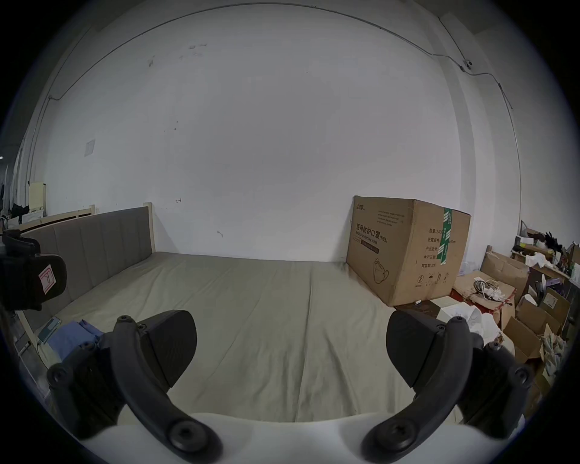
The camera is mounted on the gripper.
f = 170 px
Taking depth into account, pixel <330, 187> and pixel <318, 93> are 716 mm apart.
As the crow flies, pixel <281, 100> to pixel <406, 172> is 1092 mm.
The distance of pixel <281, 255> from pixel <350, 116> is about 1126 mm.
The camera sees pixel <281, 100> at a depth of 960 mm.
